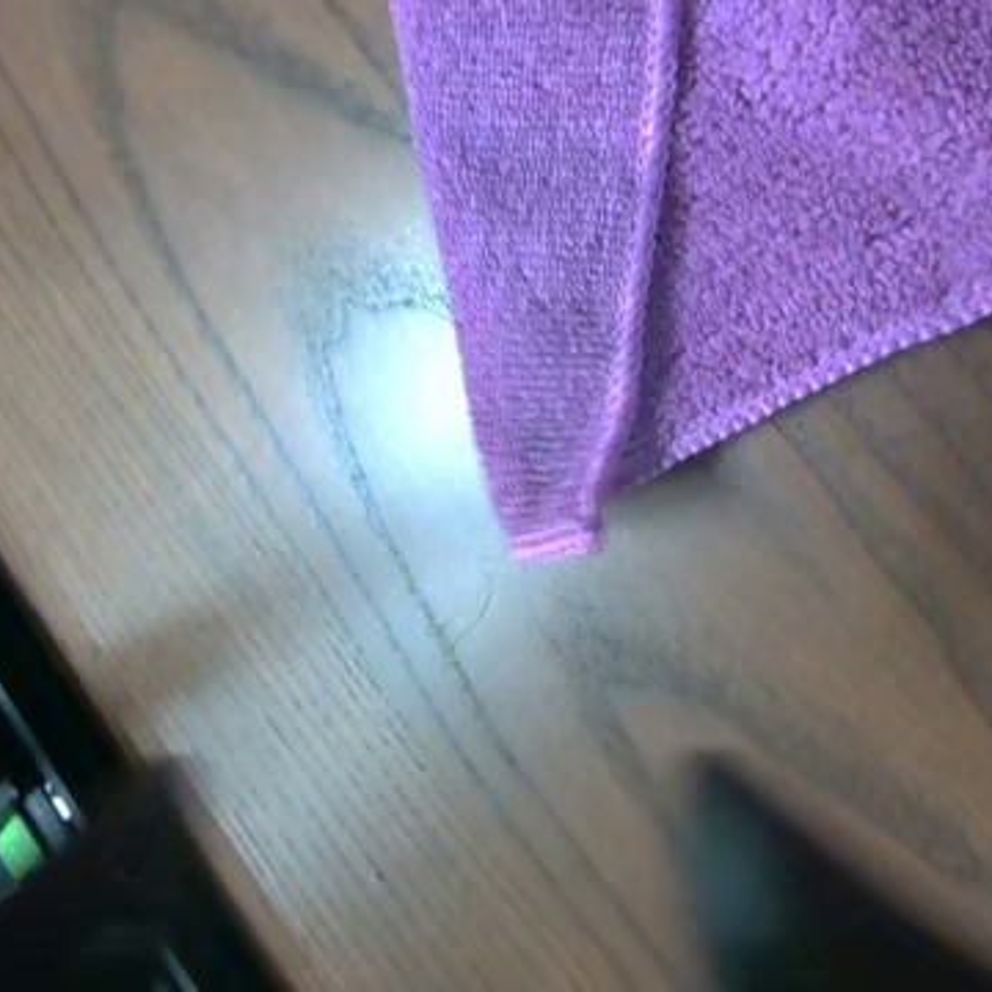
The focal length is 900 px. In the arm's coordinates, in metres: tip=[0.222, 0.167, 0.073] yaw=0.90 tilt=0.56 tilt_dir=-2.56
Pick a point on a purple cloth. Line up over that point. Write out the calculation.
Purple cloth: pixel (753, 188)
Where the gripper would land: (666, 576)
Gap right in the picture ≈ 0.011 m
Gap up in the picture ≈ 0.069 m
Picture right, in the arm's axes = (cos(yaw), sin(yaw)) = (cos(0.90), sin(0.90)) = (0.622, 0.783)
Picture up, in the arm's axes = (-sin(yaw), cos(yaw)) = (-0.783, 0.622)
Move = gap right × picture right + gap up × picture up = 0.011 × (0.622, 0.783) + 0.069 × (-0.783, 0.622) = (-0.047, 0.052) m
New position = tip + move = (0.222, 0.167) + (-0.047, 0.052) = (0.175, 0.219) m
Distance to move = √((-0.047)² + 0.052²) = 0.070 m
Already lined up (within 0.02 m)? 0.070 ≥ 0.02, so no
